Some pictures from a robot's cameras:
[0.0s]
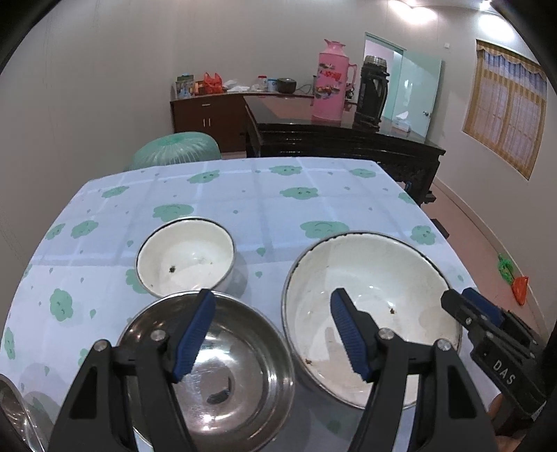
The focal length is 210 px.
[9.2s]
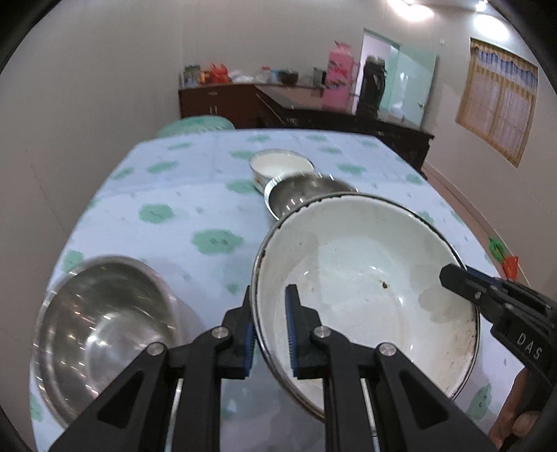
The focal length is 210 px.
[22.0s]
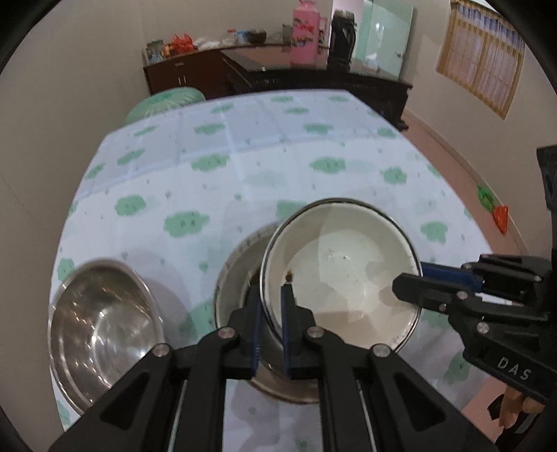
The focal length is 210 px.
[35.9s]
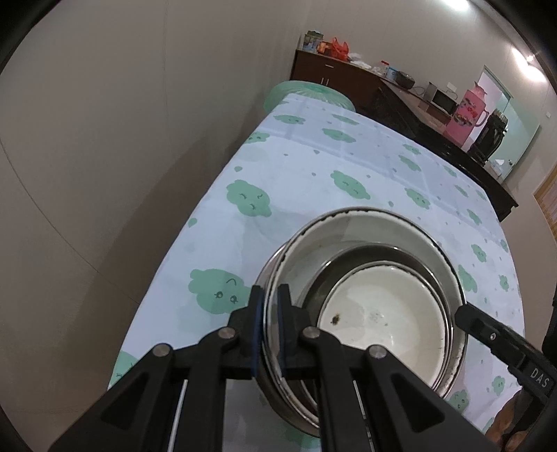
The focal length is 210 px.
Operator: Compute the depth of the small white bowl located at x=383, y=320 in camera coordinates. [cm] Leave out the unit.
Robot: 13.3
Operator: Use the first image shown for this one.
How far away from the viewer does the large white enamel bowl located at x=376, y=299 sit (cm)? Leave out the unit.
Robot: 21.0
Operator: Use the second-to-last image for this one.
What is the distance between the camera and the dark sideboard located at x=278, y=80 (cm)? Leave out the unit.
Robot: 68.2
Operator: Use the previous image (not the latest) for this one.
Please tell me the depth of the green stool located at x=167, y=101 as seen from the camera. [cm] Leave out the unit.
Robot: 90.4
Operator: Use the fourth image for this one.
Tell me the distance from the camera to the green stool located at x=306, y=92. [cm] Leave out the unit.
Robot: 96.5
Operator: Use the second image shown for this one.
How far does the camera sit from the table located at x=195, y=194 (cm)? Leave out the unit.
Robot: 33.2
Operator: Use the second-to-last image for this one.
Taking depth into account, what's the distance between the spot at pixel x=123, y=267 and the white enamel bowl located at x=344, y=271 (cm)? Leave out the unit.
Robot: 19.9
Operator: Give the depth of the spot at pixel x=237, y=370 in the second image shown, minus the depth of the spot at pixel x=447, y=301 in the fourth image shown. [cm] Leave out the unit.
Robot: -5.4
